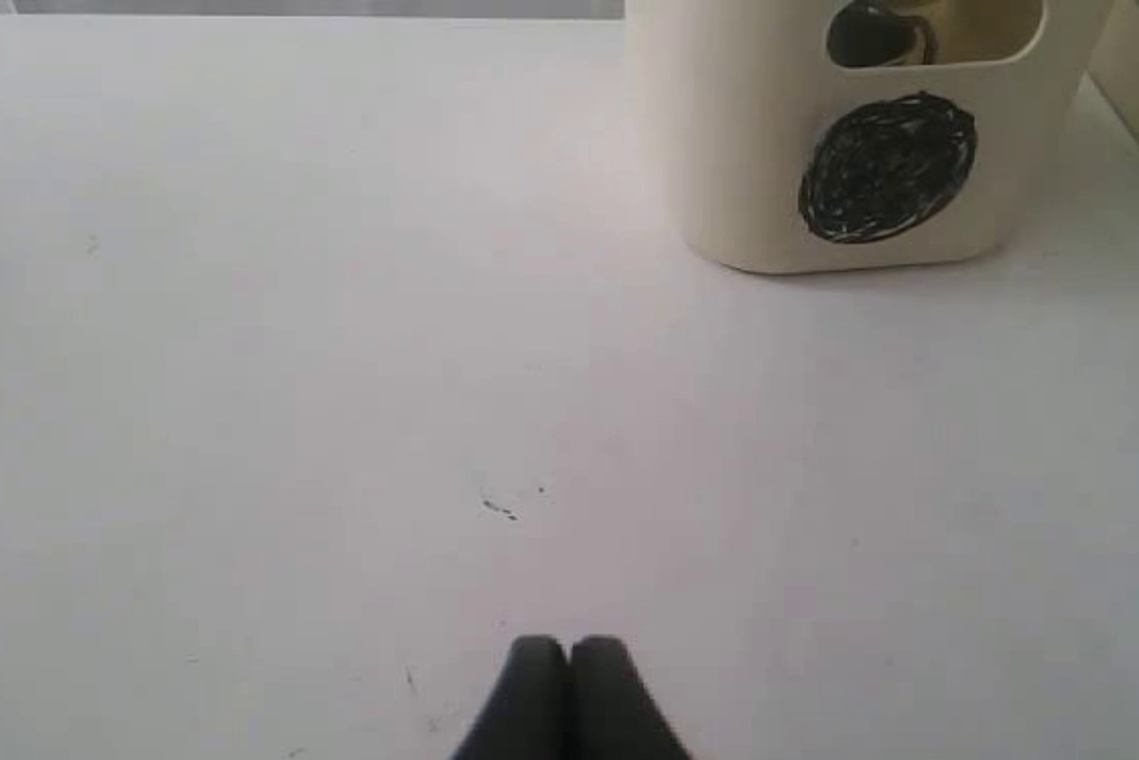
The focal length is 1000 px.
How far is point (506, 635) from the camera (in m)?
0.277
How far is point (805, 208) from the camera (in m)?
0.375
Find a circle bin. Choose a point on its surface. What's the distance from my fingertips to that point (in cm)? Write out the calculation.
Where the fingertips would meet: pixel (566, 709), depth ≈ 12.0 cm
Circle bin: pixel (815, 151), depth ≈ 35.6 cm
Ahead = object depth - fingertip depth = 35.6 - 12.0 = 23.6 cm
Right of the fingertips ≈ 9.1 cm
Down from the fingertips ≈ -13.5 cm
Distance = √(ahead² + right² + down²) = √(23.6² + 9.1² + (-13.5)²) = 28.7 cm
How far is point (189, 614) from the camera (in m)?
0.283
